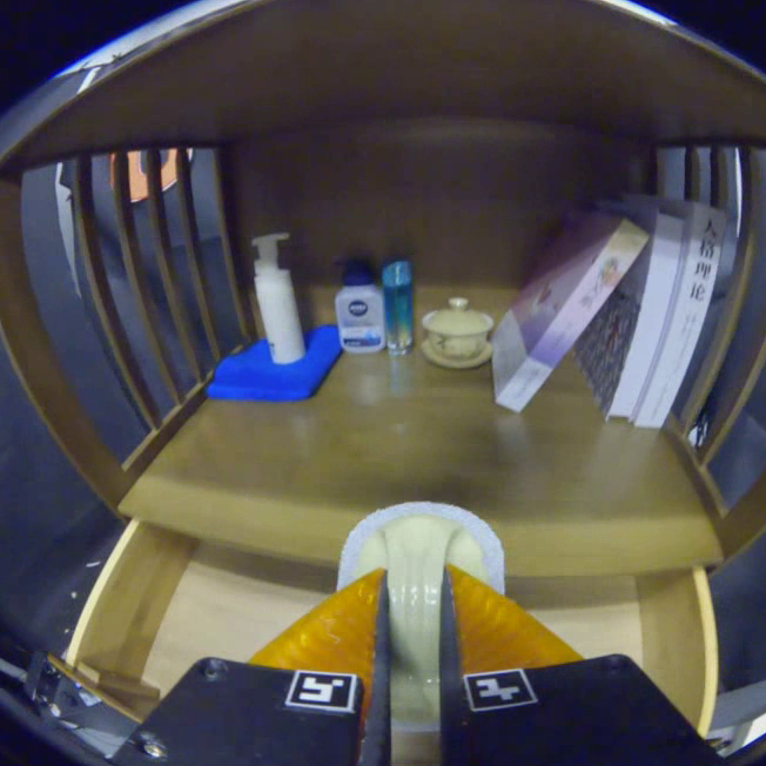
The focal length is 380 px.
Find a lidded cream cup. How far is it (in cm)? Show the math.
Location: (458, 331)
Edge pixels: (424, 333), (490, 333)
Apparent size = 490 − 424 = 66 px
Actual size ≈ 7.3 cm
Distance from the camera = focal length × actual size / apparent size = 380 × 7.3 / 66 = 42.0 cm
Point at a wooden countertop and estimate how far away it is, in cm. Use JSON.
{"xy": [404, 463], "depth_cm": 31.7}
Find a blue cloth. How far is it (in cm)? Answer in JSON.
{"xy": [269, 375], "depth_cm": 39.7}
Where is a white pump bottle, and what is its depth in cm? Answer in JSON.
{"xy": [276, 301], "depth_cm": 39.6}
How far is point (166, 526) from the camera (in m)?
0.257
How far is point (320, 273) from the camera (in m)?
0.440
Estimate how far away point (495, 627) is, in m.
0.090
